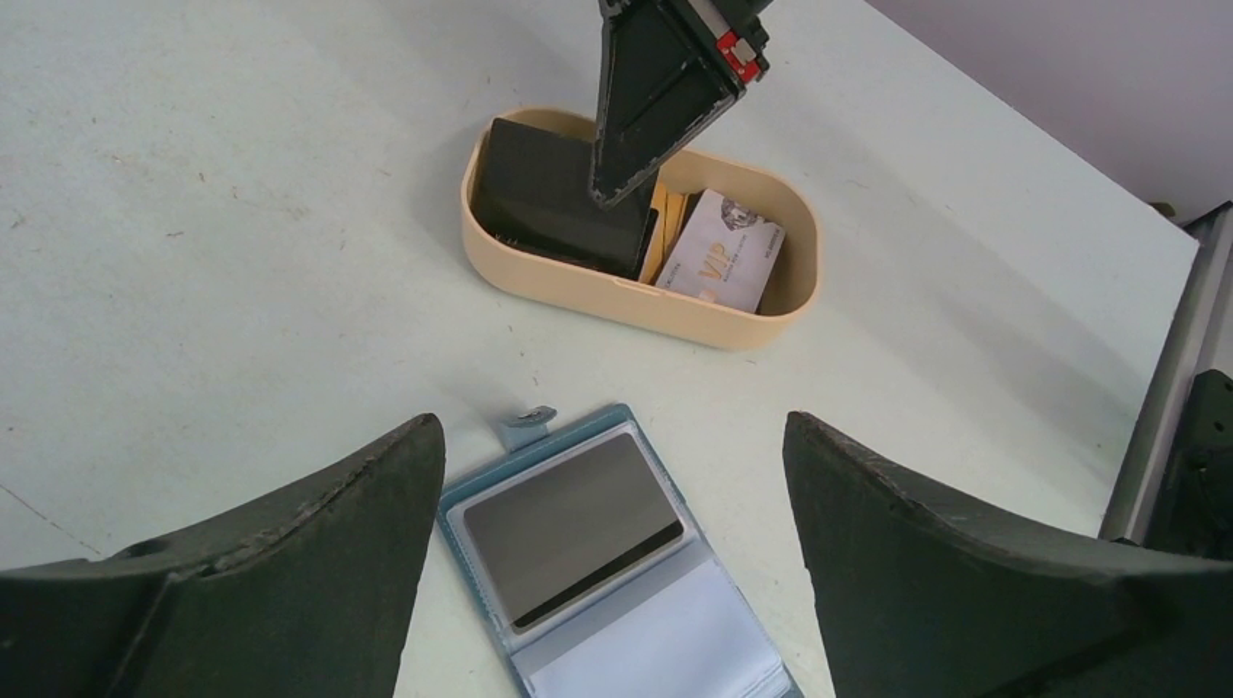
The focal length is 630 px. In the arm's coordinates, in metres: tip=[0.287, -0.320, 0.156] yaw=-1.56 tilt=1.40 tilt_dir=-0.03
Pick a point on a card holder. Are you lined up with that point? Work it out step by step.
Card holder: at (609, 602)
Spot straight below the gripper: (543, 548)
Gap right in the picture ≈ 0.029 m
Gap up in the picture ≈ -0.022 m
Picture right, in the arm's axes = (cos(yaw), sin(yaw)) = (cos(-1.56), sin(-1.56)) = (0.011, -1.000)
Picture up, in the arm's axes = (-sin(yaw), cos(yaw)) = (1.000, 0.011)
Move = gap right × picture right + gap up × picture up = 0.029 × (0.011, -1.000) + (-0.022) × (1.000, 0.011) = (-0.022, -0.029) m
Target = tip + move = (0.287, -0.320) + (-0.022, -0.029) = (0.265, -0.349) m
Distance to move = √((-0.022)² + (-0.029)²) = 0.036 m
Lined up (within 0.02 m)? 0.036 ≥ 0.02, so no
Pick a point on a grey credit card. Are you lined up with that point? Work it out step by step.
Grey credit card: at (567, 530)
Spot straight below the gripper: (543, 548)
Gap right in the picture ≈ 0.010 m
Gap up in the picture ≈ 0.008 m
Picture right, in the arm's axes = (cos(yaw), sin(yaw)) = (cos(-1.56), sin(-1.56)) = (0.011, -1.000)
Picture up, in the arm's axes = (-sin(yaw), cos(yaw)) = (1.000, 0.011)
Move = gap right × picture right + gap up × picture up = 0.010 × (0.011, -1.000) + 0.008 × (1.000, 0.011) = (0.008, -0.010) m
Target = tip + move = (0.287, -0.320) + (0.008, -0.010) = (0.295, -0.330) m
Distance to move = √(0.008² + (-0.010)²) = 0.013 m
Lined up (within 0.02 m)? 0.013 < 0.02, so yes
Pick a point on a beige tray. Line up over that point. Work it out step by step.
Beige tray: at (541, 279)
Spot straight below the gripper: (543, 548)
Gap right in the picture ≈ -0.011 m
Gap up in the picture ≈ 0.125 m
Picture right, in the arm's axes = (cos(yaw), sin(yaw)) = (cos(-1.56), sin(-1.56)) = (0.011, -1.000)
Picture up, in the arm's axes = (-sin(yaw), cos(yaw)) = (1.000, 0.011)
Move = gap right × picture right + gap up × picture up = -0.011 × (0.011, -1.000) + 0.125 × (1.000, 0.011) = (0.125, 0.012) m
Target = tip + move = (0.287, -0.320) + (0.125, 0.012) = (0.412, -0.308) m
Distance to move = √(0.125² + 0.012²) = 0.126 m
Already lined up (within 0.02 m)? 0.126 ≥ 0.02, so no
